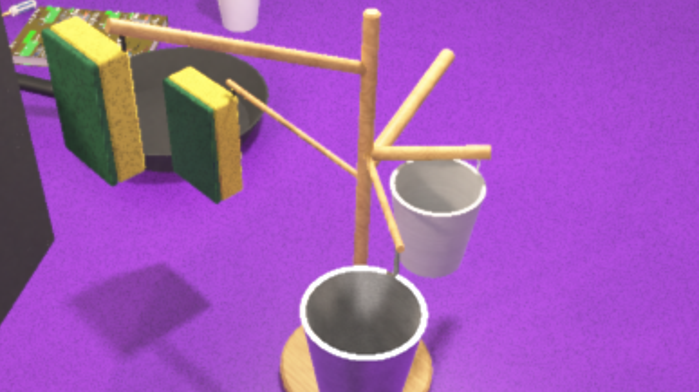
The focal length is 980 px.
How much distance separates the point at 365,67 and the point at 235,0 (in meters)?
0.720

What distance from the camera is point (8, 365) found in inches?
37.53

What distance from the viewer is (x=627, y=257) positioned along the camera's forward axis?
3.603 feet

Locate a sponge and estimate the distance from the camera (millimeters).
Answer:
(203,134), 905 millimeters

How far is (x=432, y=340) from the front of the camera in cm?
99.8

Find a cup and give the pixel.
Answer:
[436, 232]

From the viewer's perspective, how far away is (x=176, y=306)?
1.022 meters

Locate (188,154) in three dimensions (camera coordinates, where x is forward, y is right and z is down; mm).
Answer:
(945, -156, -41)

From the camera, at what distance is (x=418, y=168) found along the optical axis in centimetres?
79.6

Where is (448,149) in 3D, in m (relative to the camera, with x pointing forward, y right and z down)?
(0.771, 0.076, -0.036)

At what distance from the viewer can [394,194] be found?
75.8cm

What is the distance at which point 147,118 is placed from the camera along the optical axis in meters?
1.269

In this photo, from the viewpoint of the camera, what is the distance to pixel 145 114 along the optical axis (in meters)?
1.275
